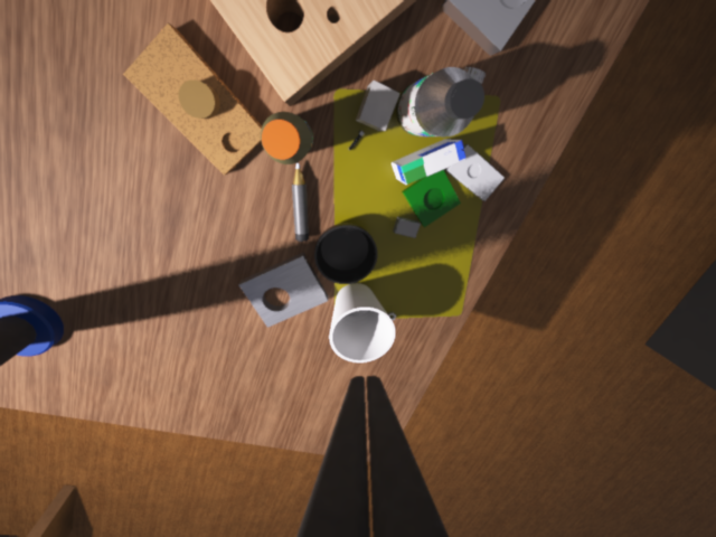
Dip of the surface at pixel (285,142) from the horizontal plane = 0 deg
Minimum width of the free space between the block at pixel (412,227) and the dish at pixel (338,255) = 0.03 meters
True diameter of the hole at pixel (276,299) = 0.04 meters
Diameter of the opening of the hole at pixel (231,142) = 0.02 meters
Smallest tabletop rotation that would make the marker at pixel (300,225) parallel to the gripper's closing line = 87 deg
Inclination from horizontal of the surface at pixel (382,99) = 0 deg
